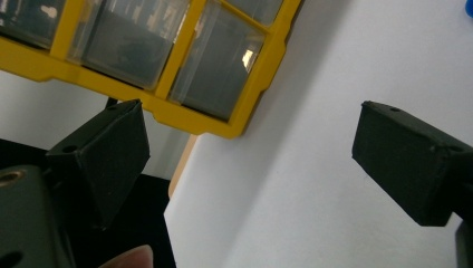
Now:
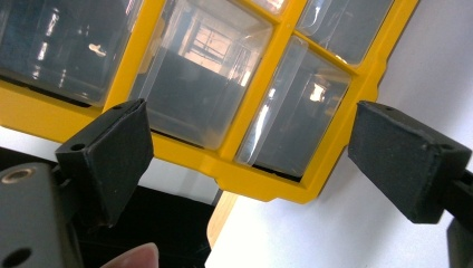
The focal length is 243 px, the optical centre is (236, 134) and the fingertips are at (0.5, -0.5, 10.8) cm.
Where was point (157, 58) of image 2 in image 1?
[94, 10]
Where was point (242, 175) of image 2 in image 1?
[175, 112]
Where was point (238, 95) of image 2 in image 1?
[166, 44]
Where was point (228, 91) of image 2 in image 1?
[157, 40]
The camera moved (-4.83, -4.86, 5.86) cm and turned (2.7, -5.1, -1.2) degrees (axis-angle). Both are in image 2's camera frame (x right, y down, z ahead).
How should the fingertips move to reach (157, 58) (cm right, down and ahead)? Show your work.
In image 1: (94, 10)
Lens distortion: small
With the camera's turn undone = (94, 10) rotated by (-2.7, 5.1, 1.2) degrees = (127, 27)
Shift in y = 27 - 58 = -31 px
Pixels from centre = 27 - 134 = -107 px
Depth = (focal length × move down - pixels from centre × move ahead) / shift = (243 × (-4.86) - (-107) × 5.86) / (-31) = (-1180.98 - (-627.02)) / (-31) = -553.96 / (-31) = 17.9 cm
Right of the camera = (x - centre x) × depth / focal length = (157 - 236) × 17.9 / 243 = -5.8 cm
Down from the camera = (y - centre y) × depth / focal length = (58 - 134) × 17.9 / 243 = -5.6 cm
From the fingertips = (right, down, depth) - fingertips = (-5.8, -5.6, 17.9) - (0.5, -0.5, 10.8) = (-6.3, -5.1, 7.1) cm
Between the fingers? no
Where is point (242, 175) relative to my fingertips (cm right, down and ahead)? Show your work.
In image 1: (175, 112)
Lens distortion: small
With the camera's turn undone = (175, 112) rotated by (-2.7, 5.1, 1.2) degrees = (198, 123)
Shift in y = 123 - 175 = -52 px
Pixels from centre = 123 - 134 = -11 px
Depth = (focal length × move down - pixels from centre × move ahead) / shift = (243 × (-4.86) - (-11) × 5.86) / (-52) = (-1180.98 - (-64.46)) / (-52) = -1116.52 / (-52) = 21.5 cm
Right of the camera = (x - centre x) × depth / focal length = (242 - 236) × 21.5 / 243 = 0.5 cm
Down from the camera = (y - centre y) × depth / focal length = (175 - 134) × 21.5 / 243 = 3.6 cm
From the fingertips = (right, down, depth) - fingertips = (0.5, 3.6, 21.5) - (0.5, -0.5, 10.8) = (0.0, 4.1, 10.7) cm
Between the fingers? no
